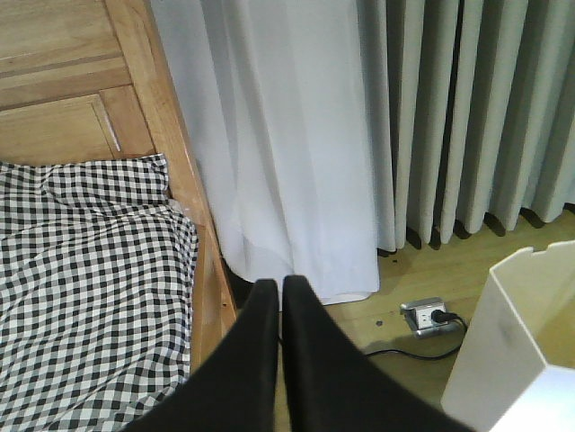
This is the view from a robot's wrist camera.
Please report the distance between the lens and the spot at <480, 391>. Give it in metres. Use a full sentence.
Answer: Looking through the camera, the spot at <480, 391> is about 0.811 metres away.
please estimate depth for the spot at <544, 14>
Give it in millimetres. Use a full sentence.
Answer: Seen from the camera, the spot at <544, 14> lies at a depth of 1074 millimetres.
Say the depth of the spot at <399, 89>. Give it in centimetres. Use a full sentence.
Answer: The spot at <399, 89> has a depth from the camera of 111.6 centimetres.
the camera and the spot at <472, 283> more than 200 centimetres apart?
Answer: No.
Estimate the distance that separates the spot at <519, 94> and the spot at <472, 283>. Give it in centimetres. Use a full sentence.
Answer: The distance of the spot at <519, 94> from the spot at <472, 283> is about 54.3 centimetres.
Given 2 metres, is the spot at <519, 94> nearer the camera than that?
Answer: Yes.
